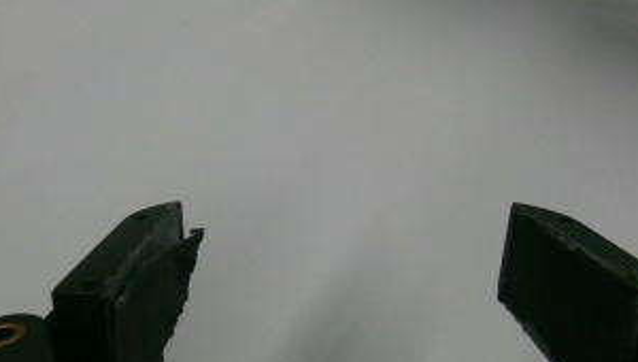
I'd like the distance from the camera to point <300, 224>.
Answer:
20.3 centimeters or so.
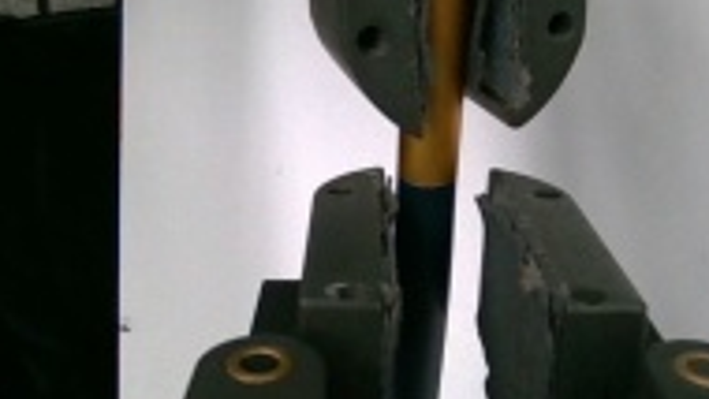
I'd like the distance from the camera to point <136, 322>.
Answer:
21.0 centimeters or so.
